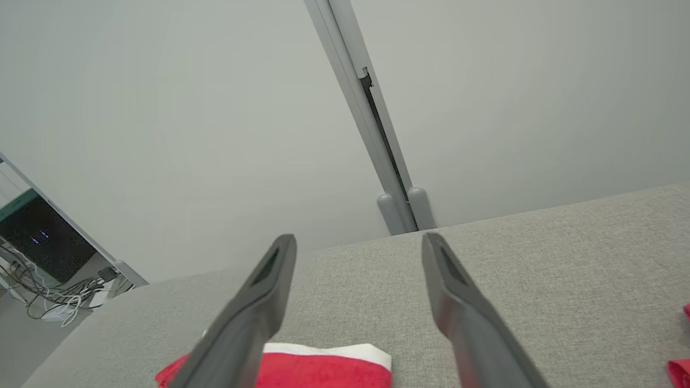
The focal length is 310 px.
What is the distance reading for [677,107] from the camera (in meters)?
0.489

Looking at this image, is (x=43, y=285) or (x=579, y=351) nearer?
(x=579, y=351)

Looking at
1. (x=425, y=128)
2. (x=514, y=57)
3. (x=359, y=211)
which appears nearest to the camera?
(x=514, y=57)

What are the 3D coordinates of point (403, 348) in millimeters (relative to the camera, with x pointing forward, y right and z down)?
(257, 50, 133)

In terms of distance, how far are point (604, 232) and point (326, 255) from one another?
0.977ft

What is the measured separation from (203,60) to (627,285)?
0.759 metres

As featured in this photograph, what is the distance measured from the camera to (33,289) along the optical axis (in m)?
1.541

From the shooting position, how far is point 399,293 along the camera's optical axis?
304 mm

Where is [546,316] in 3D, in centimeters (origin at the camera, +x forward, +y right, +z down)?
(22.8, 15.5, 9.4)

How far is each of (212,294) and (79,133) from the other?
723mm

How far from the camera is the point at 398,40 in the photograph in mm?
561

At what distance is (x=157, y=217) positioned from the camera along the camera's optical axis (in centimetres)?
93.9

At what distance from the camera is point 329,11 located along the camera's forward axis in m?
0.588

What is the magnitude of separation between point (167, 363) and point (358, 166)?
49.5 centimetres

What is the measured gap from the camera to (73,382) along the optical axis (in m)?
0.386

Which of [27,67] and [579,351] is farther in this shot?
[27,67]

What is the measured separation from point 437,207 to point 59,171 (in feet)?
3.573

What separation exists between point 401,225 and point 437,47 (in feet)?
1.244

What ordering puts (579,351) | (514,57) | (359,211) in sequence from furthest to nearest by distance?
(359,211) > (514,57) > (579,351)

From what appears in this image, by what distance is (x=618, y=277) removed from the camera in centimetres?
22.5

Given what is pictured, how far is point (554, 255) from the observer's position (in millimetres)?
275

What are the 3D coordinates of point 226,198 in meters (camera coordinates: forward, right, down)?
(0.842, -0.316, 0.012)
